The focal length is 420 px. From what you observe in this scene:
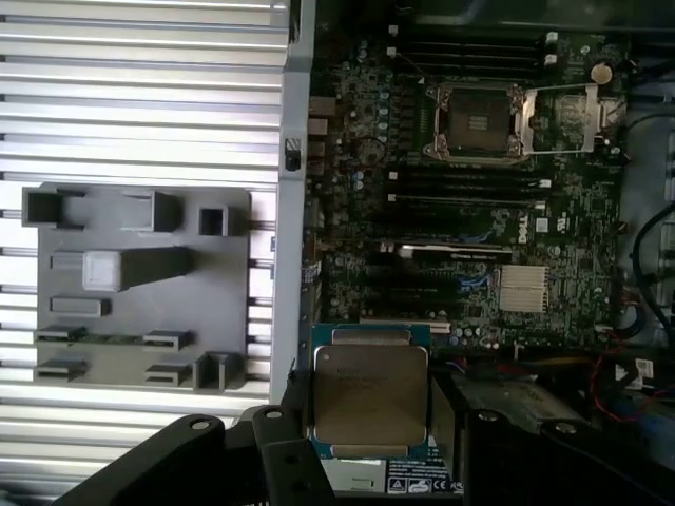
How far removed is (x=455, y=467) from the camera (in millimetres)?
119

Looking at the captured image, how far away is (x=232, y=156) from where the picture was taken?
16.71 inches

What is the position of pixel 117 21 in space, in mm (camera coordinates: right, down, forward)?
(-226, -242, 421)

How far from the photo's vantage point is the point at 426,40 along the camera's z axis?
395 millimetres

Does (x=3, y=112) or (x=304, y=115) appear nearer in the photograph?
(x=304, y=115)

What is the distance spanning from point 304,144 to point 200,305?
24.0cm

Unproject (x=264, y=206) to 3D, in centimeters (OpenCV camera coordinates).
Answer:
(-7.6, -5.3, 42.6)

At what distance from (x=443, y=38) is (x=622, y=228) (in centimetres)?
24.7

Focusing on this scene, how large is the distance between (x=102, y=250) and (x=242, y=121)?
19.9 cm

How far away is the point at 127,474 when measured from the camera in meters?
0.080

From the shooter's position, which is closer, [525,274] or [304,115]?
[304,115]

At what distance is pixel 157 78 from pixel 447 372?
0.415m

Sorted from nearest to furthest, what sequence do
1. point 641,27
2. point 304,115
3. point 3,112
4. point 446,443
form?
1. point 446,443
2. point 304,115
3. point 641,27
4. point 3,112

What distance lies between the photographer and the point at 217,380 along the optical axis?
406 mm

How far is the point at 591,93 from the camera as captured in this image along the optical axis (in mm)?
368

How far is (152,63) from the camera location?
0.422 m

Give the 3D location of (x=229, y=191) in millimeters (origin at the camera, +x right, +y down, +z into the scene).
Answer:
(-110, -68, 422)

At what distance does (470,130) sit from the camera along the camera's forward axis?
1.309ft

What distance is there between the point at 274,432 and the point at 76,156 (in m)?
0.439

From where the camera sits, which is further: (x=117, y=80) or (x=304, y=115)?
(x=117, y=80)

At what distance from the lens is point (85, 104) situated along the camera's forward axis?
42.6 cm

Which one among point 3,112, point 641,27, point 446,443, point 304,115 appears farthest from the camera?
point 3,112

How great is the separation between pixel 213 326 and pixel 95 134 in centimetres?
23.3
